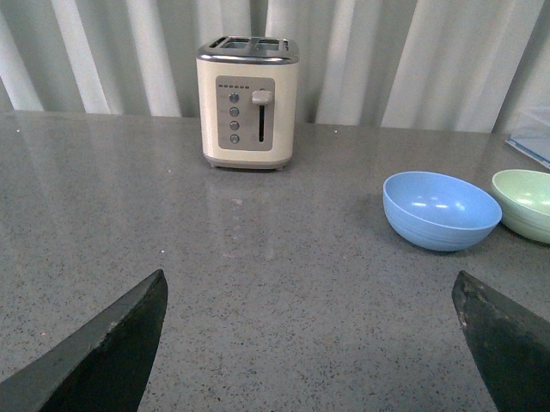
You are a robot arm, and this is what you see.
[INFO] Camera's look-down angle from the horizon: 31°
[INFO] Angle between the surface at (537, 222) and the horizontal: 72°
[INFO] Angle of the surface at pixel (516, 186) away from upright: 31°
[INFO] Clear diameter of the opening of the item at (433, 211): 0.127m
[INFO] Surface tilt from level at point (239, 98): 89°
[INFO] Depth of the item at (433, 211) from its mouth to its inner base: 0.044m
